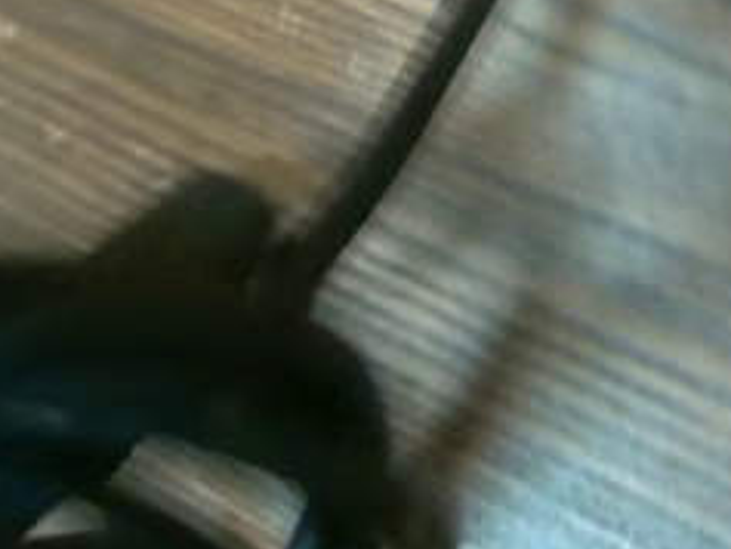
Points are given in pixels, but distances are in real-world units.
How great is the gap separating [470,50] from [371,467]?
0.066m

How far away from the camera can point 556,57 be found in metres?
0.136

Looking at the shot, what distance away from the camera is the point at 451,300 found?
149 millimetres

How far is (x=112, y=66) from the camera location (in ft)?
0.527

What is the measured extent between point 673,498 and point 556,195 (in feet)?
0.151

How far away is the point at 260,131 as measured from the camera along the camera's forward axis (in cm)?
15.4

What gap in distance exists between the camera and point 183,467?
174 mm

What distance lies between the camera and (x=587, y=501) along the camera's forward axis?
0.149m

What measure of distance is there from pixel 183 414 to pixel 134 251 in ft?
0.094

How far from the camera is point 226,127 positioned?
15.6 cm

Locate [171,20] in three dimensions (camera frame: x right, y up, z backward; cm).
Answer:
(-3.1, 4.0, -15.5)

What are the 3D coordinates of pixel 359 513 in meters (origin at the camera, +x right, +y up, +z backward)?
(-0.001, -0.038, -0.162)

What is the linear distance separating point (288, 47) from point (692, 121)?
5.9 centimetres

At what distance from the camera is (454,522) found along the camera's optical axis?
157 millimetres

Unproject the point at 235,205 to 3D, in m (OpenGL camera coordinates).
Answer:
(-0.021, 0.011, -0.158)

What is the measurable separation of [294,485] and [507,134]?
2.66 inches

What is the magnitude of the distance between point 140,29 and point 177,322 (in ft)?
0.157

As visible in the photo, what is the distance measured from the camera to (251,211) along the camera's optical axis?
15.8 cm
